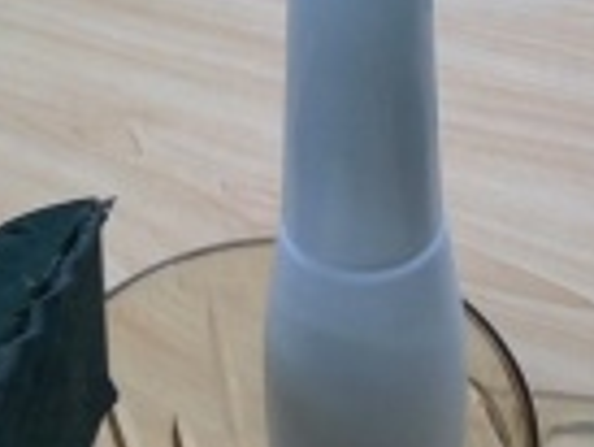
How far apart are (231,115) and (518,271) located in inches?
5.13

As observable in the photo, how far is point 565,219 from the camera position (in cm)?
31.0

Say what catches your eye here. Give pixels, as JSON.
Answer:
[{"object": "white toothbrush", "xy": [366, 223]}]

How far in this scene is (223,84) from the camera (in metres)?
0.38

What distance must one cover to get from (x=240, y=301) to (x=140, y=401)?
2.5 centimetres

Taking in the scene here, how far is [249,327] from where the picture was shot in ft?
0.56

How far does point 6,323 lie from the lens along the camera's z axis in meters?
0.07

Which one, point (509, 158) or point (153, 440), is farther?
point (509, 158)

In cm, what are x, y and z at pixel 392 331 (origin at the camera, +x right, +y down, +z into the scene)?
(1.0, 1.2, 10.1)

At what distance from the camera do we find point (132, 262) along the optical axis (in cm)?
30.8

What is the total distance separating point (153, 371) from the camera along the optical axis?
0.547ft

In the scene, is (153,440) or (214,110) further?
(214,110)

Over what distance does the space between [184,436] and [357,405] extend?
0.08 metres

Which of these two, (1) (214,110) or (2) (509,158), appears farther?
(1) (214,110)

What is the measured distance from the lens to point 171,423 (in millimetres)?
174

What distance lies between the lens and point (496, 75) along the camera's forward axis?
37.2cm

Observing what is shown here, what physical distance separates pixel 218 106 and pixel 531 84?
0.401 feet

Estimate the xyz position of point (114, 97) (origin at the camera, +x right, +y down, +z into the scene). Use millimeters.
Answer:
(-73, -51, 378)
